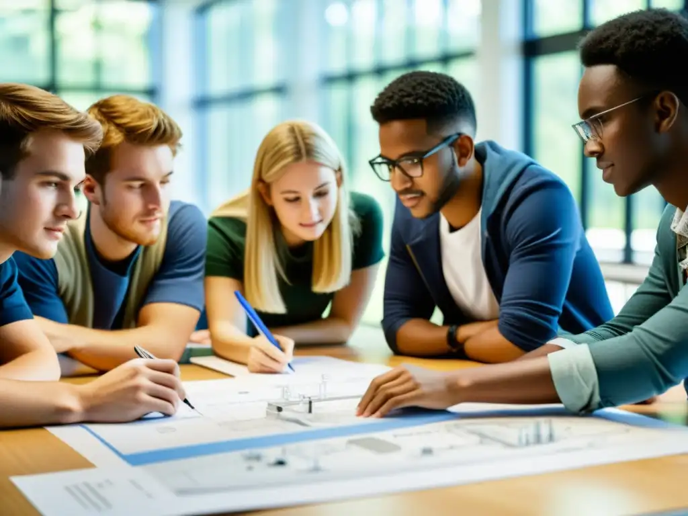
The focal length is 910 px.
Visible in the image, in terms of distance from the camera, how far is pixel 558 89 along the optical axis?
5.68 meters

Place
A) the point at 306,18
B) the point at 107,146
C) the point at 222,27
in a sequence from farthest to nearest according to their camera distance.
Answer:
1. the point at 222,27
2. the point at 306,18
3. the point at 107,146

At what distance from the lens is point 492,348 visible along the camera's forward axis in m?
2.15

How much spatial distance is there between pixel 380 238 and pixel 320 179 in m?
0.38

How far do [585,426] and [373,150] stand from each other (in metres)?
6.30

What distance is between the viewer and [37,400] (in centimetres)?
152

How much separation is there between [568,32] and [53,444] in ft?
15.5

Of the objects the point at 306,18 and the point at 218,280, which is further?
the point at 306,18

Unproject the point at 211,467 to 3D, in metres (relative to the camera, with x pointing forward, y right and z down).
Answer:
(1.20, -0.17, 0.28)

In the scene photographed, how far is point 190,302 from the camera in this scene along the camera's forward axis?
2.33m

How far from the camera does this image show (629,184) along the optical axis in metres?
1.56

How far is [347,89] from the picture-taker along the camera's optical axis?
316 inches

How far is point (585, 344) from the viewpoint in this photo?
1538mm

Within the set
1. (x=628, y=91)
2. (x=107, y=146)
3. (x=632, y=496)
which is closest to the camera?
(x=632, y=496)

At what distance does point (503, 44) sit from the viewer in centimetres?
576

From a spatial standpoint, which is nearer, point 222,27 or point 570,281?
point 570,281

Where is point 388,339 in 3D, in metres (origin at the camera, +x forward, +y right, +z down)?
(2.44, 0.12, 0.22)

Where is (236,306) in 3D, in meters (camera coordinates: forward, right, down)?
(2.53, -0.30, 0.13)

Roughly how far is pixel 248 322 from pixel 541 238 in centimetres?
117

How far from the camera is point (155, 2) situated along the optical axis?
10758 mm

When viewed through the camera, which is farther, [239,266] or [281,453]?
[239,266]

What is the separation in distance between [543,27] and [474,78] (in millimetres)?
645

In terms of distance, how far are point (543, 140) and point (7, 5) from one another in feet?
22.3
